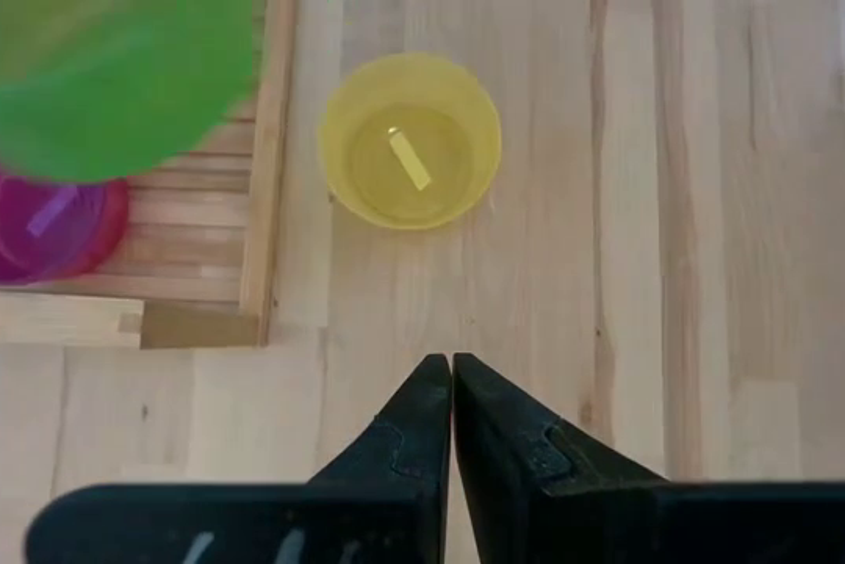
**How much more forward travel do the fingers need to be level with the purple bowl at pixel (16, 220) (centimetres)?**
25

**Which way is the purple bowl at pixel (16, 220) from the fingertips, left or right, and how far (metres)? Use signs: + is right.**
-0.29

